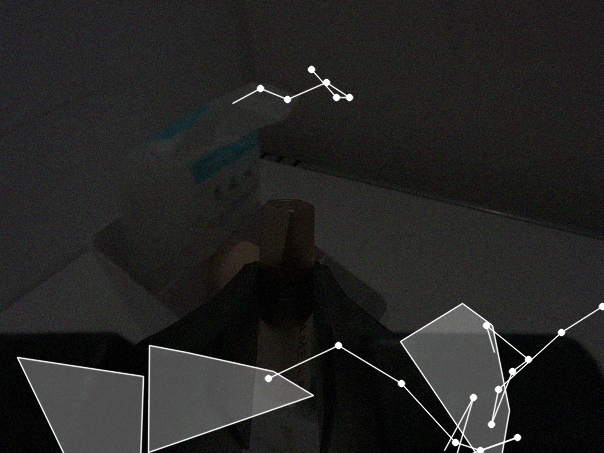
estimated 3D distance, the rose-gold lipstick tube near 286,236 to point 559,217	46.2 cm
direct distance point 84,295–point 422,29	45.0 cm
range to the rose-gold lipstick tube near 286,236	13.1 cm
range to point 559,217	45.8 cm
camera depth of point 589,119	38.4 cm
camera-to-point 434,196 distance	44.8 cm
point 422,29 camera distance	41.2 cm
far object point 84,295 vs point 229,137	Point 84,295
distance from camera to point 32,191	34.1 cm
